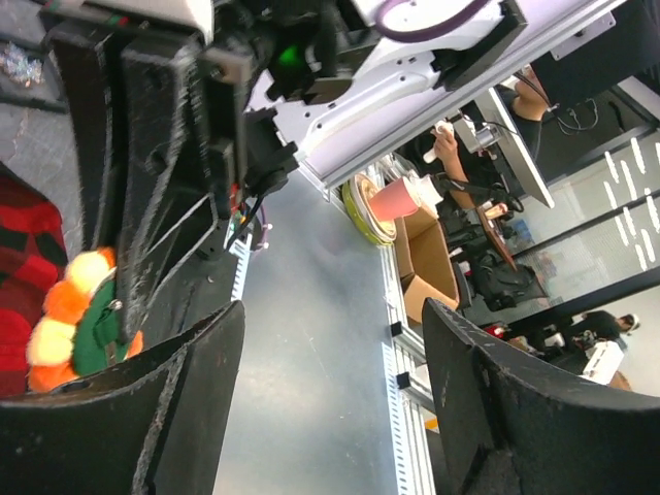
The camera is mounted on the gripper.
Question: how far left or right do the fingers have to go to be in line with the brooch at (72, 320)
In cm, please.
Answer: 10.5 cm to the left

